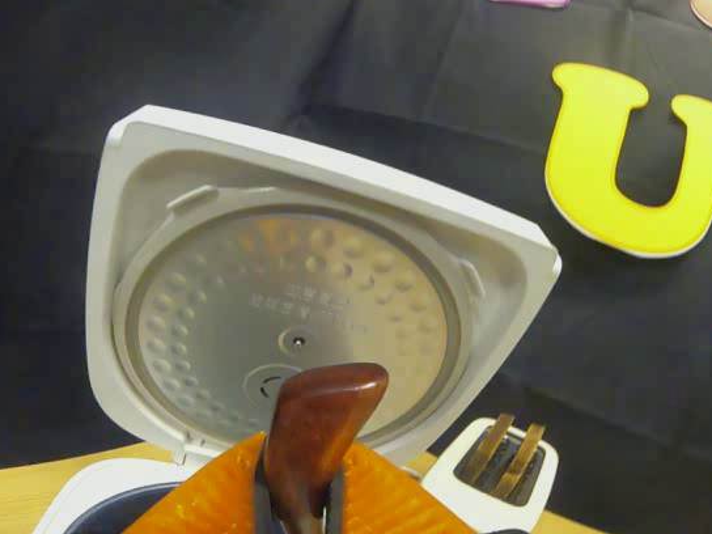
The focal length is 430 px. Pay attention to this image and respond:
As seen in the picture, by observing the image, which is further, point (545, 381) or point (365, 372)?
point (545, 381)

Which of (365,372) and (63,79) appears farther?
(63,79)

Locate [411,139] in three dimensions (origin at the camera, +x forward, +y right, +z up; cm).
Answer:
(71.6, 10.4, 25.5)

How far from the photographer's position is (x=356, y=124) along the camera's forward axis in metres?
0.770

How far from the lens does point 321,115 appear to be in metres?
0.808

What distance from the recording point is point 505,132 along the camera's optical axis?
632 mm

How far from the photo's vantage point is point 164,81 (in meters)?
0.638

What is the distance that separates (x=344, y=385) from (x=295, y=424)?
0.65 inches

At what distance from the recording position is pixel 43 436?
2.265 ft

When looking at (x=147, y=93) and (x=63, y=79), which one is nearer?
(x=63, y=79)

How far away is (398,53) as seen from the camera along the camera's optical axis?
0.732 meters

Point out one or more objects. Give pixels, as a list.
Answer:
- lid (291, 304)
- white chopstick holder (507, 461)

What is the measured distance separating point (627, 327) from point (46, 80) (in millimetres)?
1016

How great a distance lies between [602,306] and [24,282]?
0.969 metres

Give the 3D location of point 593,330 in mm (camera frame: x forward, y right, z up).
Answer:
(556, 361, -108)

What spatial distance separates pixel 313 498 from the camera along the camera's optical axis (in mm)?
101

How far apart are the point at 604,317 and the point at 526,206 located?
0.227 m

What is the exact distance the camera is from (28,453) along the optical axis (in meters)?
0.664
